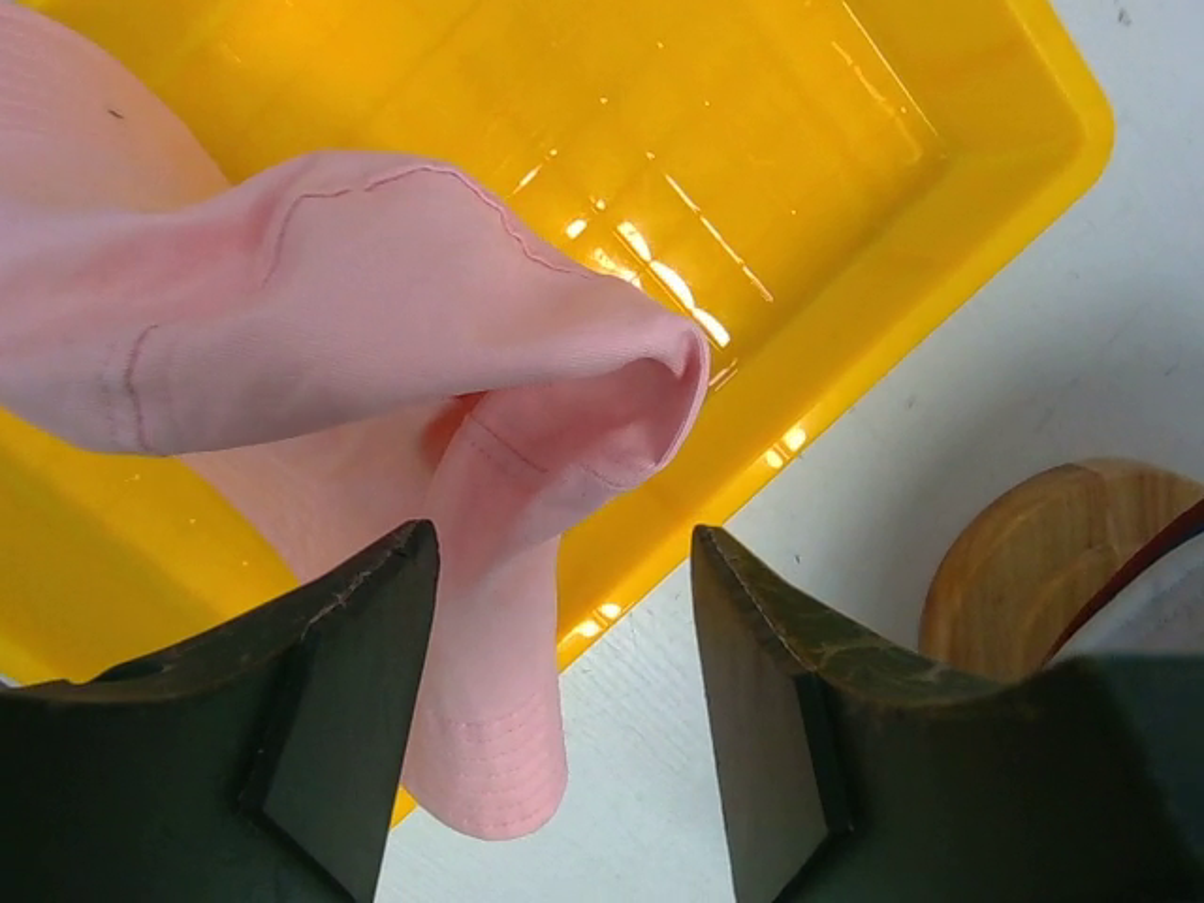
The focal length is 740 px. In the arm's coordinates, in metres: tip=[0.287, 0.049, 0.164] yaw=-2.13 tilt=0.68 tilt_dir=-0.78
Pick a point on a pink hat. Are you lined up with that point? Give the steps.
Pink hat: pixel (377, 320)
Where the gripper would land if lowered vertically: (547, 505)
Offset right in the picture ≈ -0.035 m
Offset up in the picture ≈ 0.044 m
Picture right, in the arm's axes = (cos(yaw), sin(yaw)) = (cos(-2.13), sin(-2.13)) = (-0.531, -0.848)
Picture up, in the arm's axes = (-sin(yaw), cos(yaw)) = (0.848, -0.531)
Move = offset right · picture right + offset up · picture up = -0.035 · (-0.531, -0.848) + 0.044 · (0.848, -0.531) = (0.056, 0.006) m
Goal = tip + move = (0.287, 0.049) + (0.056, 0.006) = (0.343, 0.055) m
Distance to move = √(0.056² + 0.006²) = 0.056 m
Lined up (within 0.02 m)? 0.056 ≥ 0.02, so no
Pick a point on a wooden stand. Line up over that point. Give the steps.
Wooden stand: pixel (1045, 584)
Where the gripper would land if lowered vertically: (547, 505)
Offset right in the picture ≈ 0.225 m
Offset up in the picture ≈ -0.074 m
Picture right, in the arm's axes = (cos(yaw), sin(yaw)) = (cos(-2.13), sin(-2.13)) = (-0.531, -0.848)
Picture up, in the arm's axes = (-sin(yaw), cos(yaw)) = (0.848, -0.531)
Move = offset right · picture right + offset up · picture up = 0.225 · (-0.531, -0.848) + (-0.074) · (0.848, -0.531) = (-0.182, -0.152) m
Goal = tip + move = (0.287, 0.049) + (-0.182, -0.152) = (0.105, -0.103) m
Distance to move = √((-0.182)² + (-0.152)²) = 0.237 m
Lined up already (within 0.02 m)? 0.237 ≥ 0.02, so no
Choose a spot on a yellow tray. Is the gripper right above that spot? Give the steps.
Yellow tray: pixel (903, 113)
Where the gripper would land if lowered vertically: (547, 505)
Offset right in the picture ≈ 0.148 m
Offset up in the picture ≈ 0.115 m
Picture right, in the arm's axes = (cos(yaw), sin(yaw)) = (cos(-2.13), sin(-2.13)) = (-0.531, -0.848)
Picture up, in the arm's axes = (-sin(yaw), cos(yaw)) = (0.848, -0.531)
Move = offset right · picture right + offset up · picture up = 0.148 · (-0.531, -0.848) + 0.115 · (0.848, -0.531) = (0.019, -0.187) m
Goal = tip + move = (0.287, 0.049) + (0.019, -0.187) = (0.306, -0.138) m
Distance to move = √(0.019² + (-0.187)²) = 0.188 m
Lined up (within 0.02 m)? 0.188 ≥ 0.02, so no
